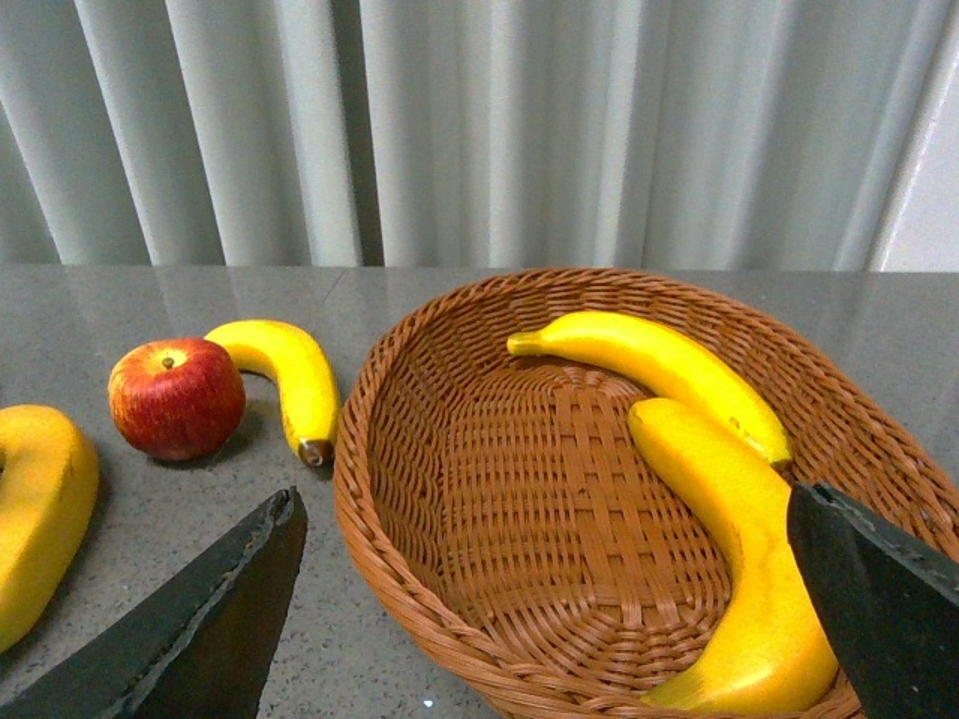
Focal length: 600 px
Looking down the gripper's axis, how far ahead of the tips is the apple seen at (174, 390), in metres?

0.200

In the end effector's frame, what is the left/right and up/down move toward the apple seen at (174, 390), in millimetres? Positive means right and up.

-177, -105

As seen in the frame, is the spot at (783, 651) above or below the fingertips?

below

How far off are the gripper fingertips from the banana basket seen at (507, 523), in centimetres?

20.2

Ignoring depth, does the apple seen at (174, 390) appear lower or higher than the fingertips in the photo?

higher

